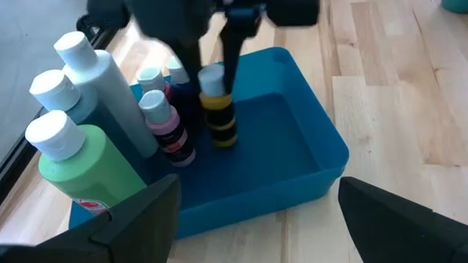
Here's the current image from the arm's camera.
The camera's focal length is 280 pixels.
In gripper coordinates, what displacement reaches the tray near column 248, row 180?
Using the gripper's own axes, the move from the fingertips to the tray near column 248, row 180 is 0.5 centimeters to the right, 9.8 centimeters down and 18.8 centimeters forward.
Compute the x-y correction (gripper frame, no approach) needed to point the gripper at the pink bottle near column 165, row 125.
To line the gripper up with the pink bottle near column 165, row 125 in its own frame, it should move 8.0 centimeters to the left and 3.1 centimeters down.
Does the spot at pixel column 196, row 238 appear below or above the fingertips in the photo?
The spot at pixel column 196, row 238 appears below the fingertips in the photo.
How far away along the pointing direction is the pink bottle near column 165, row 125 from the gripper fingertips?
17.5 centimeters or so.
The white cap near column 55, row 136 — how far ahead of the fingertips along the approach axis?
6.5 centimeters or so.
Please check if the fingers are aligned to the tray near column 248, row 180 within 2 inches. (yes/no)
No.
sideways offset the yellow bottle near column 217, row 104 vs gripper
Should be 2.8 centimeters to the left.
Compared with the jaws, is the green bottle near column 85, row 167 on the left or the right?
Pretty sure it's left.
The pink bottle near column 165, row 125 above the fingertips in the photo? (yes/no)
Yes.
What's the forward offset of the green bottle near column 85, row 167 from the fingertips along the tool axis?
Close to 7.4 centimeters.
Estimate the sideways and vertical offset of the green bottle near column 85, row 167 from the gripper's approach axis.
You'd move 11.0 centimeters to the left and 2.7 centimeters down.
